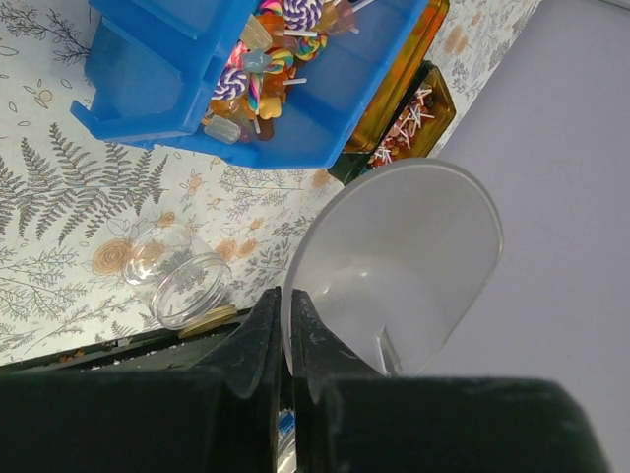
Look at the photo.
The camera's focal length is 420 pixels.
Input: What is the distance between the camera and the spot at (x=531, y=91), in cm?
Output: around 80.4 cm
Input: Tell me how far into the scene the spot at (x=602, y=186) sits, measured from the camera. In cm, please.
Output: around 75.0 cm
Input: Find which of the spot at (x=203, y=341) and the spot at (x=173, y=77) lies farther from the camera.
Output: the spot at (x=203, y=341)
Input: Compare the depth of the spot at (x=261, y=90) and the spot at (x=613, y=383); which is closer to the camera?
Output: the spot at (x=261, y=90)
